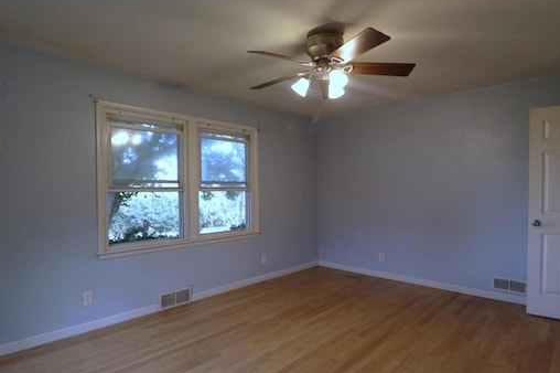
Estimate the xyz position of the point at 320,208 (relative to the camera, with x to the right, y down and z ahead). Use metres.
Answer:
(0.66, 0.37, 5.37)

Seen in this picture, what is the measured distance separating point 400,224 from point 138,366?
3.63 metres

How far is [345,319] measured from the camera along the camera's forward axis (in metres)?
3.16

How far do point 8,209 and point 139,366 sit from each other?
1.62 metres

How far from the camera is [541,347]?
8.64ft

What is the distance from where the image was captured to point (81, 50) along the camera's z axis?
264cm

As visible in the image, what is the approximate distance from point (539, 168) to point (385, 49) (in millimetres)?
2018

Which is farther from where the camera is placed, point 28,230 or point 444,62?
point 444,62

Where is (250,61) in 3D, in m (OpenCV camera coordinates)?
(-0.27, -1.11, 2.94)

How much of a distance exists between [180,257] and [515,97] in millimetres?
4102

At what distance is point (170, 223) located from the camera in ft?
11.6

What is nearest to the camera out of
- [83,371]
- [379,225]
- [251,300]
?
[83,371]

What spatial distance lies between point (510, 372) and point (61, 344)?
3461 mm

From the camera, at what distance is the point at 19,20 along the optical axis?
85.3 inches

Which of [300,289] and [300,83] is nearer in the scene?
[300,83]

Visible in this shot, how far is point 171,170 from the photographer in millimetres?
3508

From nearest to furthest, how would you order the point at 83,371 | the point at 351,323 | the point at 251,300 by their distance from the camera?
the point at 83,371 < the point at 351,323 < the point at 251,300

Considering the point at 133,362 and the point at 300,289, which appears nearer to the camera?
the point at 133,362

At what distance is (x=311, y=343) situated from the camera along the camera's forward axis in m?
2.64

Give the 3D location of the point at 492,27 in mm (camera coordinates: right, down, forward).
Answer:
(1497, -1121, 2426)

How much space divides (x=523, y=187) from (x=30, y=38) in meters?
4.83

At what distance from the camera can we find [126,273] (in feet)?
10.1

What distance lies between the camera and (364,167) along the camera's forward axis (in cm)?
488
